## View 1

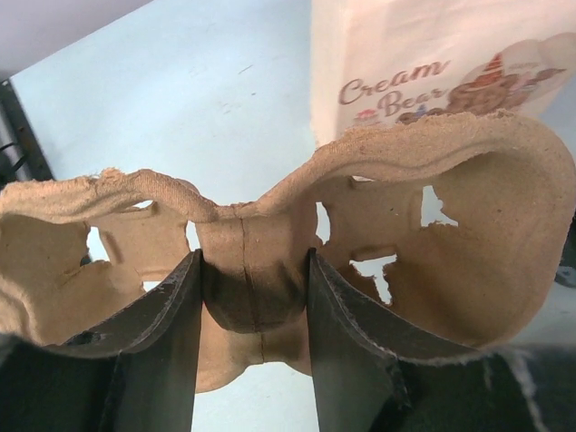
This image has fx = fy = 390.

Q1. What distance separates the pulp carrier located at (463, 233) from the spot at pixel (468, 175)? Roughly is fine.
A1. 2 centimeters

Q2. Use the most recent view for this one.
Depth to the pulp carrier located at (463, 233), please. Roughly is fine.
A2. It's about 15 centimeters away.

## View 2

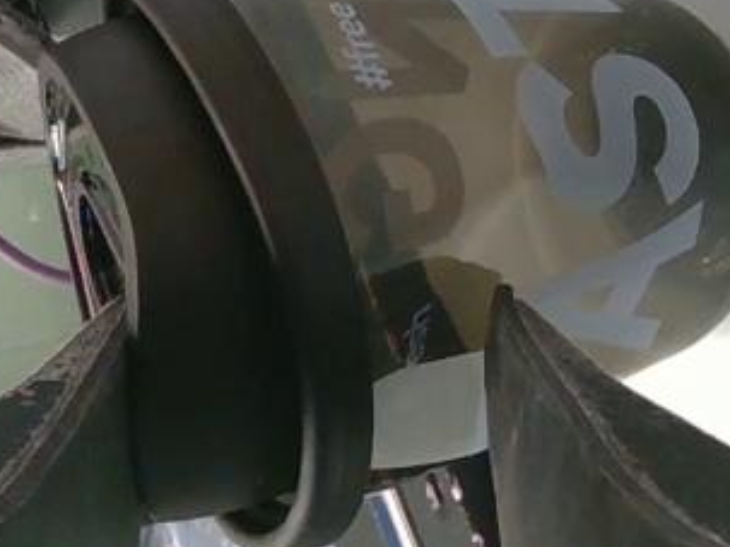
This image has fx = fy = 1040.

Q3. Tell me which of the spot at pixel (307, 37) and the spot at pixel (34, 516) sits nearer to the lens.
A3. The spot at pixel (34, 516), by the look of it.

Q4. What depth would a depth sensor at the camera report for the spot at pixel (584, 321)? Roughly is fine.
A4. It's 16 centimeters away.

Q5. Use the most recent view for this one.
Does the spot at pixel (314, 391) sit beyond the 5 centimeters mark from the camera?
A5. yes

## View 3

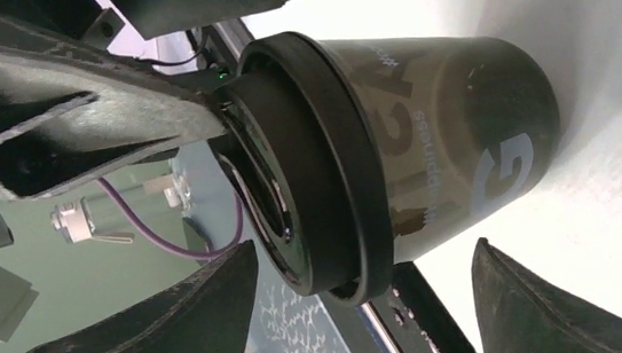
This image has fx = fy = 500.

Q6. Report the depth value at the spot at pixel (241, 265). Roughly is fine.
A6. 13 centimeters from the camera.

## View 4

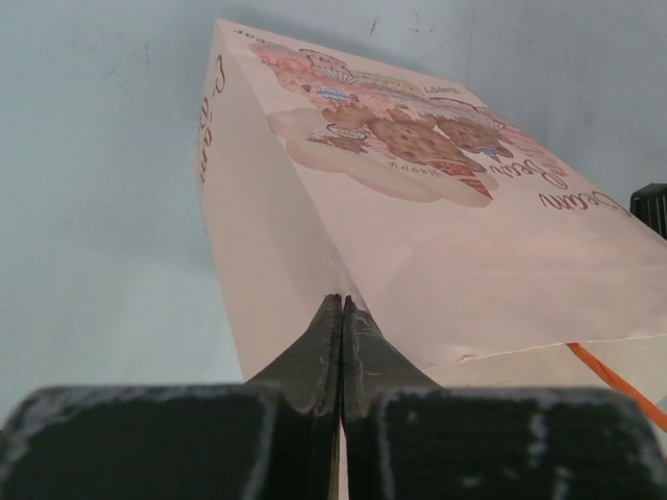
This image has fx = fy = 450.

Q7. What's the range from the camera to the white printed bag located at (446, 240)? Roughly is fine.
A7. Its depth is about 17 centimeters.

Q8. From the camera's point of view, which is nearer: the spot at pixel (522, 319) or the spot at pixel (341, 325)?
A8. That's the spot at pixel (341, 325).

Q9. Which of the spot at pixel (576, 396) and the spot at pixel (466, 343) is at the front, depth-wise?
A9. That's the spot at pixel (576, 396).

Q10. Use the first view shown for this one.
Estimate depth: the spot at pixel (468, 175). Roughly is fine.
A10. I'd say 14 centimeters.

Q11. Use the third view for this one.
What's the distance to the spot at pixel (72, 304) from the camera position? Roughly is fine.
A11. Depth: 112 centimeters.

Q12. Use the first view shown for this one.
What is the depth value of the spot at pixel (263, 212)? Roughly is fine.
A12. I'd say 12 centimeters.

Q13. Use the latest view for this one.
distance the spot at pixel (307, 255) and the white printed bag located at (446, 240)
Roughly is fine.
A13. About 5 centimeters apart.

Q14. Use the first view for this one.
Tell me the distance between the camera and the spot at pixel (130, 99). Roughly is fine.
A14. Somewhere near 57 centimeters.

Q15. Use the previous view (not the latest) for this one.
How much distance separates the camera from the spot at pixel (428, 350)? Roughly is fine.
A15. About 31 centimeters from the camera.

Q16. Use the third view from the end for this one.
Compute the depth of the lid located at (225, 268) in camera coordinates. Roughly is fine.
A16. Close to 12 centimeters.

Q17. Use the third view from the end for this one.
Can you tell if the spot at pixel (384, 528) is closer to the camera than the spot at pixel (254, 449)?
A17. no

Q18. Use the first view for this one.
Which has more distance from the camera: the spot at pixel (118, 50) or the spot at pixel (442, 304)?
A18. The spot at pixel (118, 50) lies farther out.

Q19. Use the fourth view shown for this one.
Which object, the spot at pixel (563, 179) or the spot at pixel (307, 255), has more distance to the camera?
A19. Probably the spot at pixel (563, 179).

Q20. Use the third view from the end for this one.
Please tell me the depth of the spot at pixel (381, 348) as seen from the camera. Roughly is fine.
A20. Approximately 13 centimeters.

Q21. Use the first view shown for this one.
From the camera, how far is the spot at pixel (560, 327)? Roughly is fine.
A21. Depth: 41 centimeters.

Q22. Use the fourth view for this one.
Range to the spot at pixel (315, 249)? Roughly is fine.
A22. Close to 16 centimeters.

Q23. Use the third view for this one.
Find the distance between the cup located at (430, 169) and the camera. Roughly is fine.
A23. 14 centimeters from the camera.

